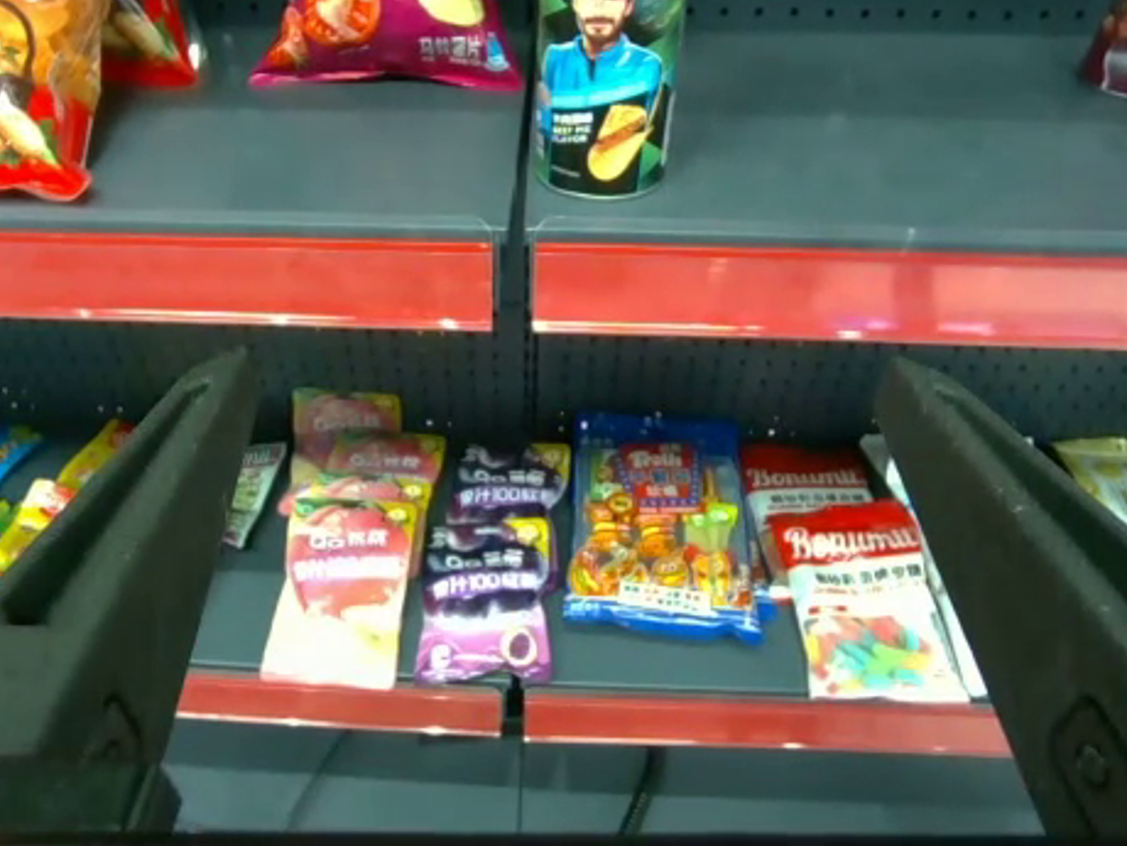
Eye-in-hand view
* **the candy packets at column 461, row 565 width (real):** 9.9 cm.
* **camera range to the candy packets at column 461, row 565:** 71.5 cm.
